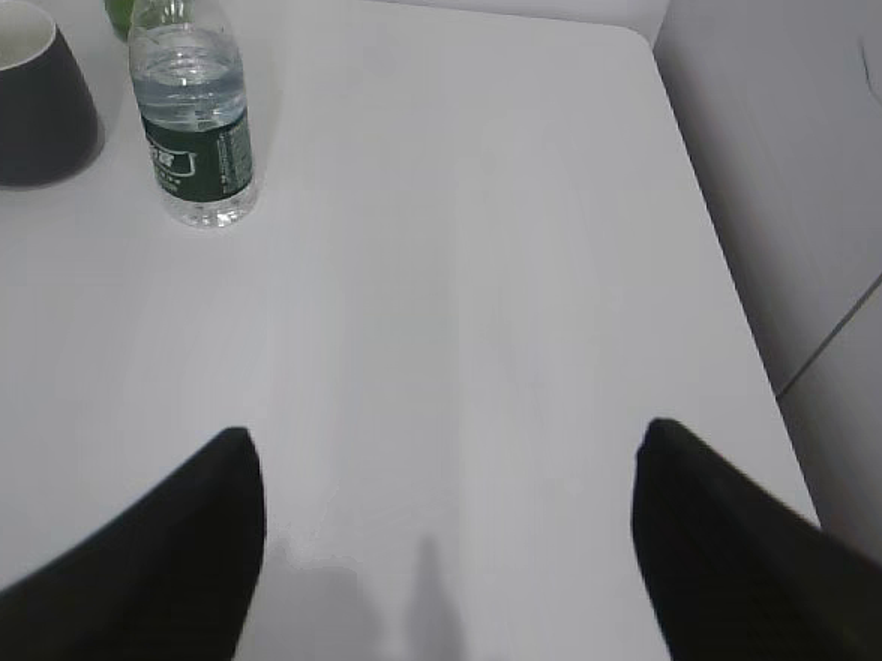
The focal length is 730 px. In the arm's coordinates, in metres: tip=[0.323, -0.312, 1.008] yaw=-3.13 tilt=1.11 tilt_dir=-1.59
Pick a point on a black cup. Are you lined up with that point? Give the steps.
Black cup: at (36, 110)
Where the gripper would land if lowered vertically: below the picture
Gap right in the picture ≈ -0.217 m
Gap up in the picture ≈ 0.306 m
Picture right, in the arm's axes = (cos(yaw), sin(yaw)) = (cos(-3.13), sin(-3.13)) = (-1.000, -0.012)
Picture up, in the arm's axes = (-sin(yaw), cos(yaw)) = (0.012, -1.000)
Move = gap right × picture right + gap up × picture up = -0.217 × (-1.000, -0.012) + 0.306 × (0.012, -1.000) = (0.221, -0.303) m
Target = tip + move = (0.323, -0.312) + (0.221, -0.303) = (0.544, -0.615) m
Length of the move = √(0.221² + (-0.303)²) = 0.375 m
Lined up (within 0.02 m)? 0.375 ≥ 0.02, so no
